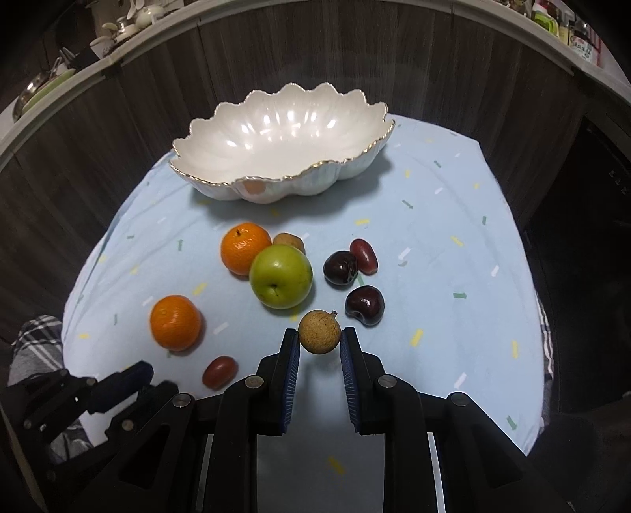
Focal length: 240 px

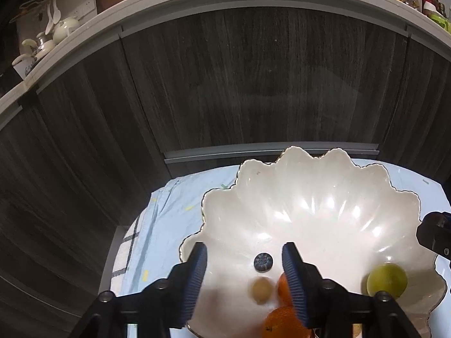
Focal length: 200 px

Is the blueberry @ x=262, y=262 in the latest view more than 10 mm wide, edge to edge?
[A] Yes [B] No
[A] Yes

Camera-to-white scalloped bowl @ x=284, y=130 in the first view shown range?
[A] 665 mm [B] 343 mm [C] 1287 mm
[B] 343 mm

